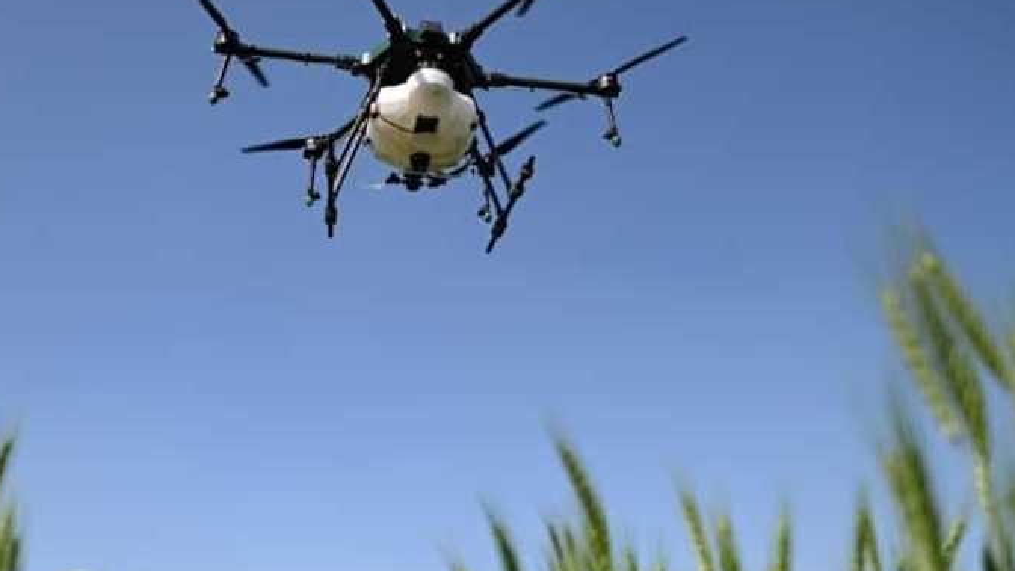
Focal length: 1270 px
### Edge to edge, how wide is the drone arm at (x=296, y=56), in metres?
about 0.042 m

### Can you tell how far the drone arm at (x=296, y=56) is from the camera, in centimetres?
about 453.8 cm

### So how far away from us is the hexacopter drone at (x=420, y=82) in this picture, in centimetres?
about 400.5 cm

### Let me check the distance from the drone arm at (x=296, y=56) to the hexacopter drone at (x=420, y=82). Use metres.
about 0.716 m

